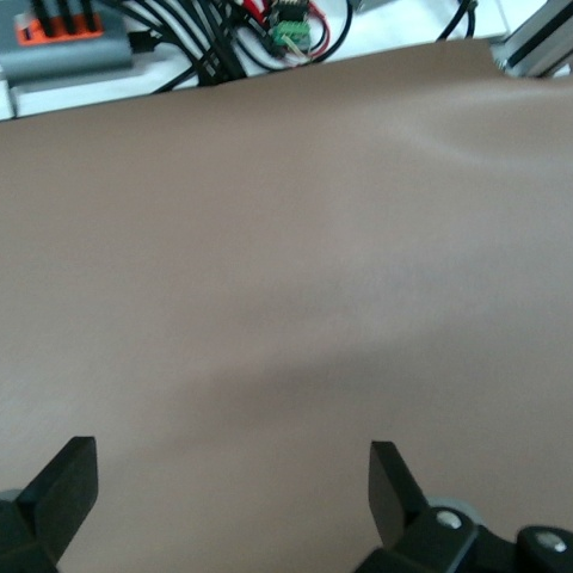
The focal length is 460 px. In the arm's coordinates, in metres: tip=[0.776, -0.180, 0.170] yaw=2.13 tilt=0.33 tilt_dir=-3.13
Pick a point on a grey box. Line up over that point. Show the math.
Grey box: pixel (56, 48)
Spot straight below the gripper: (208, 423)
Offset right in the image ~ -0.114 m
Offset up in the image ~ 0.271 m
Image right, in the arm's axes = (cos(yaw), sin(yaw)) = (cos(2.13), sin(2.13)) = (-0.531, 0.848)
Image up, in the arm's axes = (-sin(yaw), cos(yaw)) = (-0.848, -0.531)
Move = offset right * image right + offset up * image up = -0.114 * (-0.531, 0.848) + 0.271 * (-0.848, -0.531) = (-0.169, -0.241) m
Goal = tip + move = (0.776, -0.180) + (-0.169, -0.241) = (0.607, -0.421) m
Distance to move = sqrt((-0.169)**2 + (-0.241)**2) = 0.294 m
Lined up to begin with (within 0.02 m)? 0.294 >= 0.02, so no
